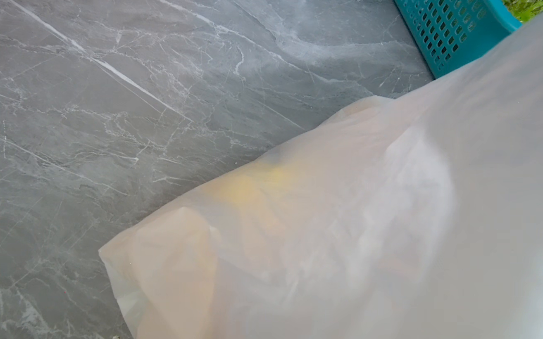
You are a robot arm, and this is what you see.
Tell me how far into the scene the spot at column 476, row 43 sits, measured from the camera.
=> 13.1 inches
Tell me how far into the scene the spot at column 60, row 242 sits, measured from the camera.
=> 8.6 inches
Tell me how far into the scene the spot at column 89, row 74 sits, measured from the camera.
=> 11.5 inches
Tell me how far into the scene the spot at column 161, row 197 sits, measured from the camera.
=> 10.1 inches
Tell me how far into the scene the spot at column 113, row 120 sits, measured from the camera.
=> 10.9 inches
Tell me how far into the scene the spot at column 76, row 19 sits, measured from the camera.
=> 12.6 inches
